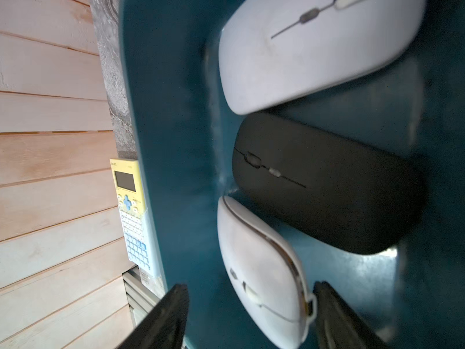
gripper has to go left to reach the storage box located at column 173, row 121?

Yes

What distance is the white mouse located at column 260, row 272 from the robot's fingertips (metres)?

Estimated at 0.011 metres.

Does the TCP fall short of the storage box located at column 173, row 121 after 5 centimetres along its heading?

Yes

